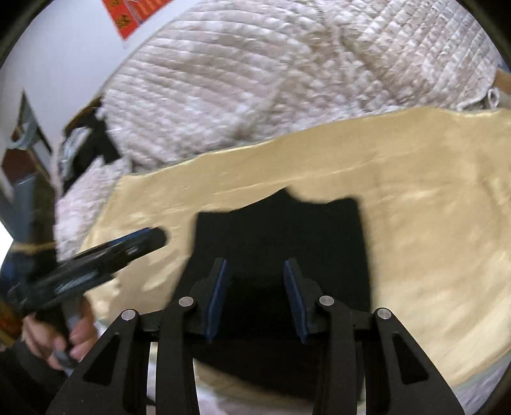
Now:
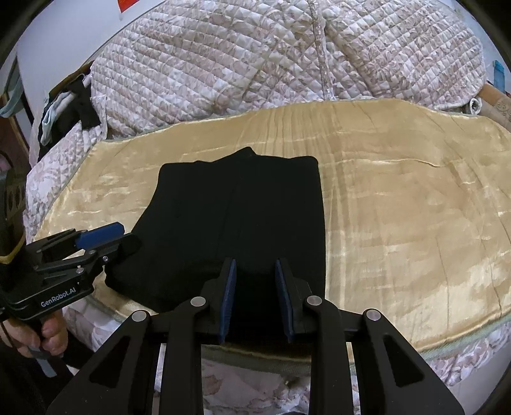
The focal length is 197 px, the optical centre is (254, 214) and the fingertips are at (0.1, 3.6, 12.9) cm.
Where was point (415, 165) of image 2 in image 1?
[453, 191]
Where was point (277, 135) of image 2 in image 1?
[311, 166]
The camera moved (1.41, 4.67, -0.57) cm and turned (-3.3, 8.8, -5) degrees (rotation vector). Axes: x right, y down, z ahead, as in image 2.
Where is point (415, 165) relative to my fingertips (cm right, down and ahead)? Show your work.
Match in image 1: (453, 191)
Lens distortion: too large to triangulate
Depth by eye: about 18.4 cm
Right of the camera: about 20.6 cm
Down from the camera: about -6.2 cm
Offset = (right, down, depth) - fingertips = (20.6, -6.2, 18.4) - (0.1, 3.6, 12.9) = (20.5, -9.8, 5.5) cm
If I closed now, would that point be between the fingertips? no
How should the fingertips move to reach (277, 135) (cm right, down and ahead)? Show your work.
Match in image 1: (311, 166)
Lens distortion: too large to triangulate
Depth by eye: about 31.1 cm
Right of the camera: about 3.8 cm
Down from the camera: about -13.2 cm
Offset = (right, down, depth) - fingertips = (3.8, -13.2, 31.1) - (0.1, 3.6, 12.9) = (3.7, -16.8, 18.2) cm
If I closed now, would that point be between the fingertips? no
